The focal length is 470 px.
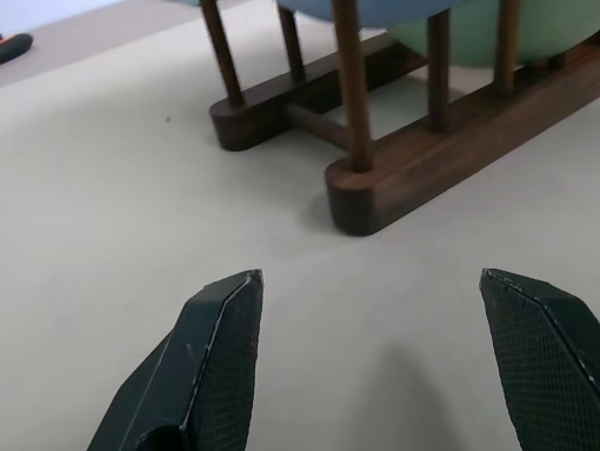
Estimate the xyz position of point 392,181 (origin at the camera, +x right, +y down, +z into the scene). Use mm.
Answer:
(33, -15, 163)

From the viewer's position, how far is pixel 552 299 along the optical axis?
0.074 m

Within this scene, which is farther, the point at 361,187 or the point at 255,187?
the point at 255,187

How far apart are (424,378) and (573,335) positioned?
5.3 cm

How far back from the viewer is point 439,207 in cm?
17.3

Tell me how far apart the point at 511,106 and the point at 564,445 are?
15.4cm

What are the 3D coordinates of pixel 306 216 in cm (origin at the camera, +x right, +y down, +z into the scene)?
(0.3, -0.4, 18.4)

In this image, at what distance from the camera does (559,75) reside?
0.654 ft

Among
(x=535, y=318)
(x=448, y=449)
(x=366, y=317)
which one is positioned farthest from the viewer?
(x=366, y=317)

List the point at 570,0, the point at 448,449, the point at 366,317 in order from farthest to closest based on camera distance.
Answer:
the point at 570,0 → the point at 366,317 → the point at 448,449

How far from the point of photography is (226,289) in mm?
88

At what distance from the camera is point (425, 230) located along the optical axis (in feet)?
0.539

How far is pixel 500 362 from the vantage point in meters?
0.095

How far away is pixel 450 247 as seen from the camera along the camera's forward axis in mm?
154

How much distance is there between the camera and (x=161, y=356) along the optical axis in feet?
0.227

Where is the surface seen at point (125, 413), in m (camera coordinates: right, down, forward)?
(-0.023, 0.025, 0.063)

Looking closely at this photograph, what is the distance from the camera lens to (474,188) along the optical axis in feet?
0.585

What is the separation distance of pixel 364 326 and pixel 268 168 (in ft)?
0.350

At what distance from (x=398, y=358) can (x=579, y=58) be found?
0.176 metres

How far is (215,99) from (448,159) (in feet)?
0.541

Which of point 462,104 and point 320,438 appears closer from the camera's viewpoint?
point 320,438

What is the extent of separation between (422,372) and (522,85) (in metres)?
0.144

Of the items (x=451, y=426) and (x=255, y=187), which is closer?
(x=451, y=426)
